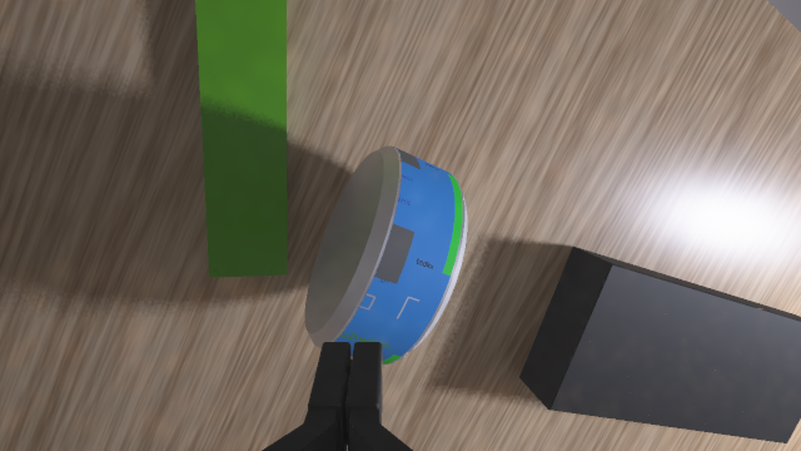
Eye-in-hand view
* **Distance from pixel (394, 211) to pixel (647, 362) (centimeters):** 20.5
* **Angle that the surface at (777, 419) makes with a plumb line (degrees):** 90
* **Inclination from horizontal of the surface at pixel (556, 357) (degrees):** 90
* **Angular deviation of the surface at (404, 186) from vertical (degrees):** 43
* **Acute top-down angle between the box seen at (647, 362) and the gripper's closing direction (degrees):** 18
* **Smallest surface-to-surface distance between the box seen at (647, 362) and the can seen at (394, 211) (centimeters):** 10.8
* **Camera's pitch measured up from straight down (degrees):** 21
